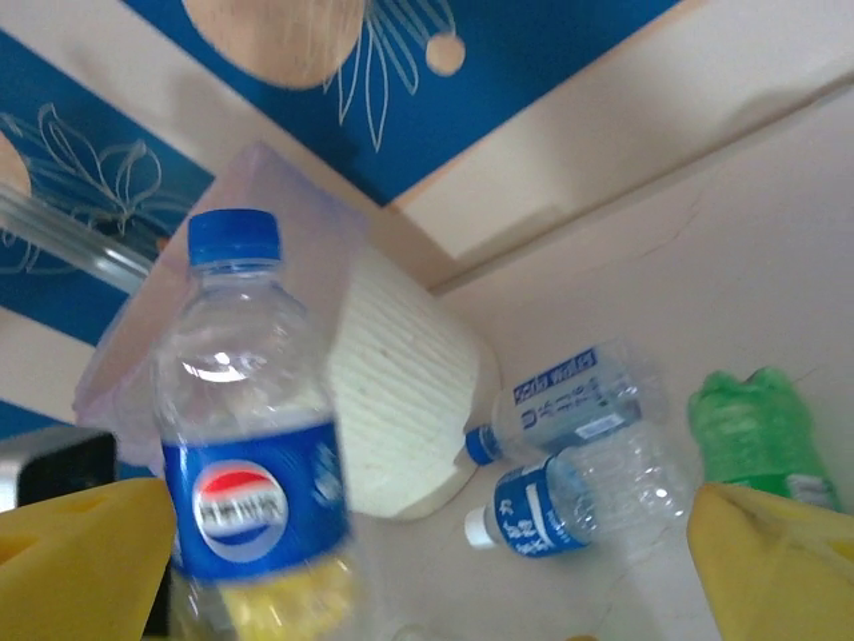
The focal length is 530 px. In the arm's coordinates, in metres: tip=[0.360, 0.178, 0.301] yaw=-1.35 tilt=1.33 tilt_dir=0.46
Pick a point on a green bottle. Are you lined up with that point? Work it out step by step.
Green bottle: pixel (751, 426)
Where the gripper would land if it went straight down: below the image
Offset right in the image ~ 0.017 m
Offset up in the image ~ 0.118 m
Image right, in the arm's axes = (cos(yaw), sin(yaw)) = (cos(-1.35), sin(-1.35)) = (0.219, -0.976)
Image up, in the arm's axes = (-sin(yaw), cos(yaw)) = (0.976, 0.219)
Move = offset right * image right + offset up * image up = 0.017 * (0.219, -0.976) + 0.118 * (0.976, 0.219) = (0.119, 0.009) m
Goal = tip + move = (0.360, 0.178) + (0.119, 0.009) = (0.479, 0.187) m
Length of the move = sqrt(0.119**2 + 0.009**2) = 0.119 m
Lined up (within 0.02 m)? 0.119 >= 0.02, so no
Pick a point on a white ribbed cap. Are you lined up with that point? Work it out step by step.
White ribbed cap: pixel (478, 537)
Where the gripper would land if it went straight down: below the image
Offset right in the image ~ -0.186 m
Offset up in the image ~ 0.115 m
Image right, in the arm's axes = (cos(yaw), sin(yaw)) = (cos(-1.35), sin(-1.35)) = (0.219, -0.976)
Image up, in the arm's axes = (-sin(yaw), cos(yaw)) = (0.976, 0.219)
Move = offset right * image right + offset up * image up = -0.186 * (0.219, -0.976) + 0.115 * (0.976, 0.219) = (0.072, 0.207) m
Goal = tip + move = (0.360, 0.178) + (0.072, 0.207) = (0.432, 0.385) m
Length of the move = sqrt(0.072**2 + 0.207**2) = 0.219 m
Lined up (within 0.02 m)? 0.219 >= 0.02, so no
